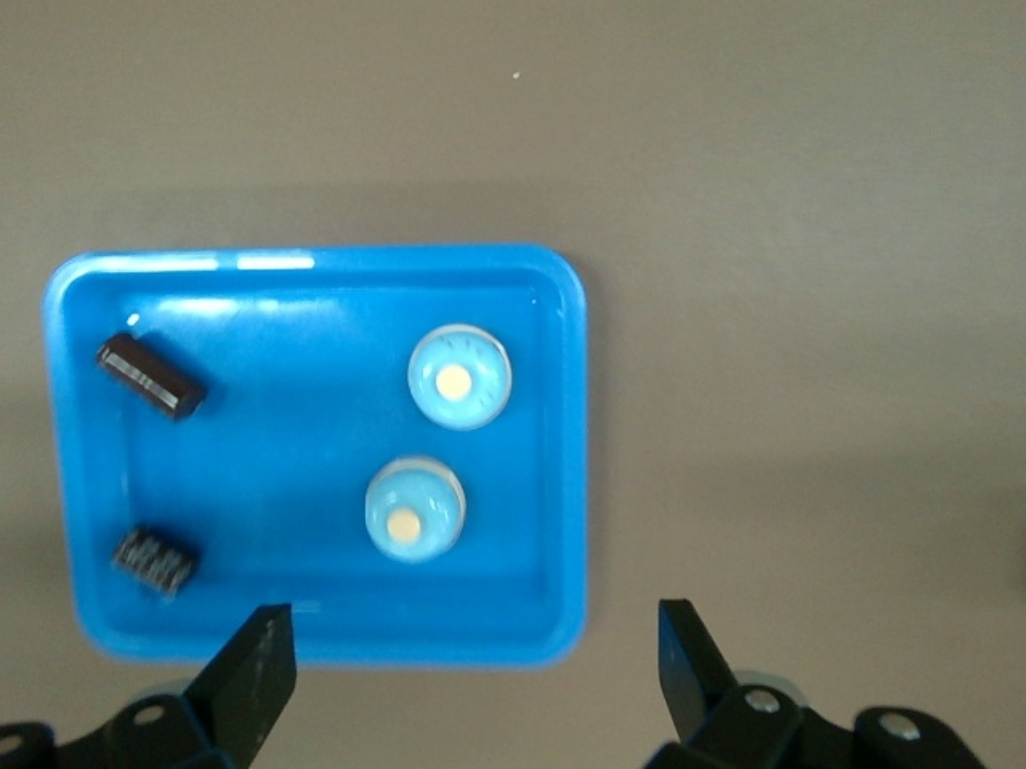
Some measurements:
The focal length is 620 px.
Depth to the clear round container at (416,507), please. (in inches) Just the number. 14.7
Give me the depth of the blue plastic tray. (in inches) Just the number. 15.9
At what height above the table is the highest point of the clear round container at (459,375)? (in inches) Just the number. 1.8
